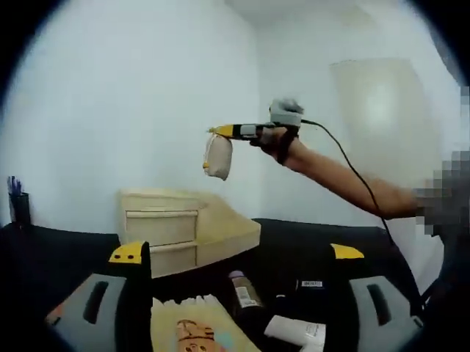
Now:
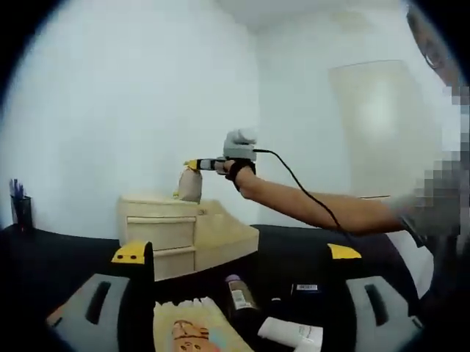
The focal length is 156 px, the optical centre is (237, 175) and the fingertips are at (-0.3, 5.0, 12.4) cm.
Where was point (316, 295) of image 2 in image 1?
[321, 292]
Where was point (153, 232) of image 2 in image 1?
[153, 227]
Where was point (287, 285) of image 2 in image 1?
[291, 281]
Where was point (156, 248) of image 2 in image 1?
[156, 244]
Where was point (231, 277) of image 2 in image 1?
[235, 273]
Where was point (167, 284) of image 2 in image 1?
[168, 280]
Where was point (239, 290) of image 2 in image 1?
[244, 287]
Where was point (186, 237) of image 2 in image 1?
[187, 231]
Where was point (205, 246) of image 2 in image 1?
[207, 241]
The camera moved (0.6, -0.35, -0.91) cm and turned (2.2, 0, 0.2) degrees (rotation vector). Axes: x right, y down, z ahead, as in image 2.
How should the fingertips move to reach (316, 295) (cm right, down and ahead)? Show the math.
Same point in image 1: (321, 292)
Lens distortion: too large to triangulate
Estimated depth ≈ 14.4 cm
Right of the camera ≈ 10.8 cm
Down from the camera ≈ 16.5 cm
Offset = (right, down, depth) − fingertips = (10.8, 16.5, 14.4) − (-0.3, 5.0, 12.4) = (11.1, 11.5, 2.0) cm
Between the fingers? no
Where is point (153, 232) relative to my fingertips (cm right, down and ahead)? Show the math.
Same point in image 1: (153, 227)
Lens distortion: too large to triangulate
Estimated depth ≈ 21.2 cm
Right of the camera ≈ -13.5 cm
Down from the camera ≈ 9.2 cm
Offset = (right, down, depth) − fingertips = (-13.5, 9.2, 21.2) − (-0.3, 5.0, 12.4) = (-13.2, 4.2, 8.8) cm
Between the fingers? no
